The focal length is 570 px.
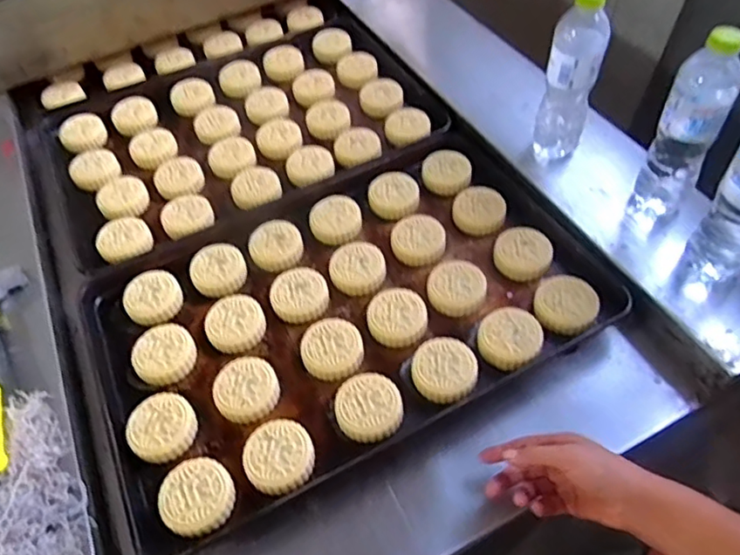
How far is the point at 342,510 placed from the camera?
1.979ft

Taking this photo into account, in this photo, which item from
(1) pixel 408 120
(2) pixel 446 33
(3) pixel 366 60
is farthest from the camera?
(2) pixel 446 33

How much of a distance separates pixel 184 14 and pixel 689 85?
829 mm

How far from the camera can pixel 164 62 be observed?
42.49 inches

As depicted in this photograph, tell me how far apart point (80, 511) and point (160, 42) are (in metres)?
0.89

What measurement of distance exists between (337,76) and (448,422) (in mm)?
652

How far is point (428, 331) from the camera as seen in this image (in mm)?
694

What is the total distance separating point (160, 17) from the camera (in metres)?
1.01

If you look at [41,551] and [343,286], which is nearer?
[41,551]

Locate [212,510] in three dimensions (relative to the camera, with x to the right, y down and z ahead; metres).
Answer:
(-0.155, 0.230, 0.563)

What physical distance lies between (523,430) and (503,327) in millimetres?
117

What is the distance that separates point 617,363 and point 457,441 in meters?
0.21

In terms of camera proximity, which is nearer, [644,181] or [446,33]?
[644,181]

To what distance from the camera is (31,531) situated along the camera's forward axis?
1.740 ft

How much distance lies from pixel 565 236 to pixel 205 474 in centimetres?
52.0

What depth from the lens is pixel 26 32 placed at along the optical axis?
937 millimetres

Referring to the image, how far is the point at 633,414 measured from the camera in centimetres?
65.0

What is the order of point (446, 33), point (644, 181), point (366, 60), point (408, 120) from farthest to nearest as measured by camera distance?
point (446, 33) > point (366, 60) > point (408, 120) > point (644, 181)

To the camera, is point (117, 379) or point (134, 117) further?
point (134, 117)

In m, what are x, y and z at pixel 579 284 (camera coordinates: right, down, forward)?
(0.252, 0.008, 0.687)

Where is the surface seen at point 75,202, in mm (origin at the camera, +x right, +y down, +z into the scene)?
(-452, -116, 877)

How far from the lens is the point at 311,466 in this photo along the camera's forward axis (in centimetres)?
59.3

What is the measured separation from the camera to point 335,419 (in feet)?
2.07
